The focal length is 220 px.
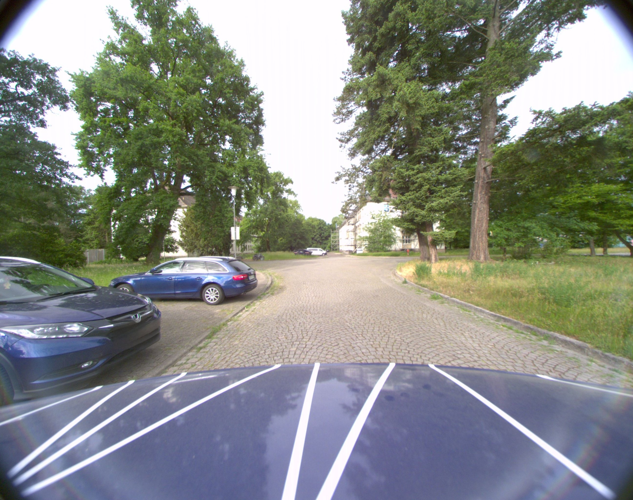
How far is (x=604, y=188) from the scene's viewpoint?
16.1 metres

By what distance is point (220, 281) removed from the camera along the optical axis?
6.69m

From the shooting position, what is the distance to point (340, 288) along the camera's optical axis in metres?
9.46

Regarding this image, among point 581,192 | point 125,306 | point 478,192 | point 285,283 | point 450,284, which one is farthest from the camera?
point 581,192

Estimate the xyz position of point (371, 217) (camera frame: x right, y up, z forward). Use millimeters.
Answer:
(10329, 6638, 42821)

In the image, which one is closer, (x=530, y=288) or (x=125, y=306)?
(x=125, y=306)

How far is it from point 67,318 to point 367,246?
144 feet

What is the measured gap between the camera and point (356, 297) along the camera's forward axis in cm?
774

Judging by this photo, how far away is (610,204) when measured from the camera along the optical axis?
17.4 metres

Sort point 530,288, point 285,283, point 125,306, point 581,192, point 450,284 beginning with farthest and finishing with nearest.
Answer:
point 581,192 → point 285,283 → point 450,284 → point 530,288 → point 125,306

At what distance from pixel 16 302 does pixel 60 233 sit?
22.2 meters

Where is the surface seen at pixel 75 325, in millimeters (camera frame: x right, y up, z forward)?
(-2784, -834, 2550)

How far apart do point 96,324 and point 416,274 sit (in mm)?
9902

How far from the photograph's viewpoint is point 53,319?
258 centimetres

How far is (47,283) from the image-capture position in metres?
3.38

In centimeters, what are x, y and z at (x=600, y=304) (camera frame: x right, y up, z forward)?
(604, -111, 474)

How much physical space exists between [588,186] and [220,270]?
28.6 meters

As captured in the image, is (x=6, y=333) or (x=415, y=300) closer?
(x=6, y=333)

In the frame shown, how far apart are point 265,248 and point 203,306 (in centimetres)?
5988

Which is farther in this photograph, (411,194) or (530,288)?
(411,194)

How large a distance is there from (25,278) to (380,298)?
26.0 feet

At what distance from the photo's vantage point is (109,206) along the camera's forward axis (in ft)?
72.4

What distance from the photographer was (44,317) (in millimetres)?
2568
